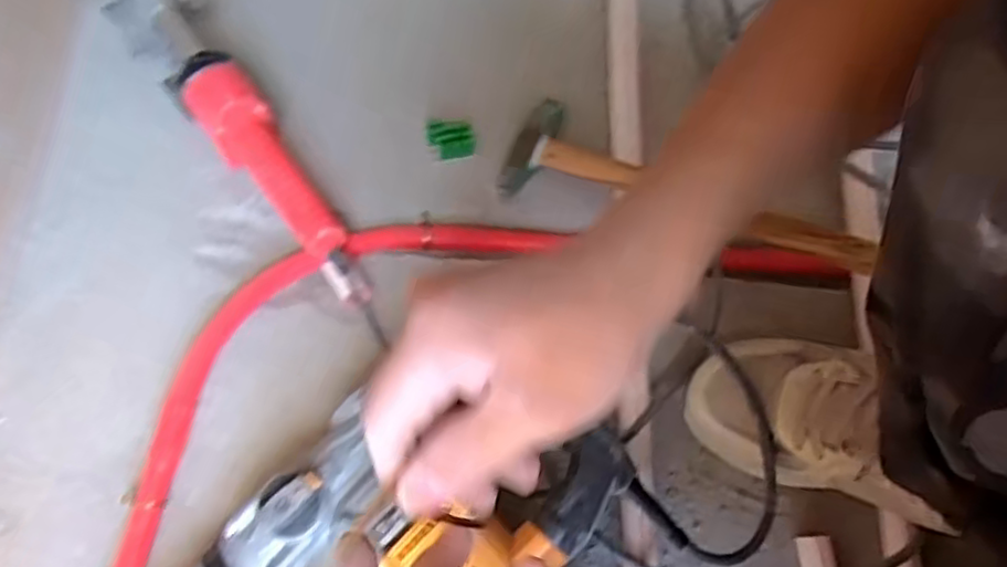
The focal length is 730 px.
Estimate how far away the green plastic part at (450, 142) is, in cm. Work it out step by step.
Opposite edges: (426, 140), (476, 140)
Real size ≈ 4.4 cm
Size in pixels = 476 − 426 = 50 px
Distance from the camera = focal length × real size ÷ size in pixels = 730 × 4.4 ÷ 50 = 64.2 cm
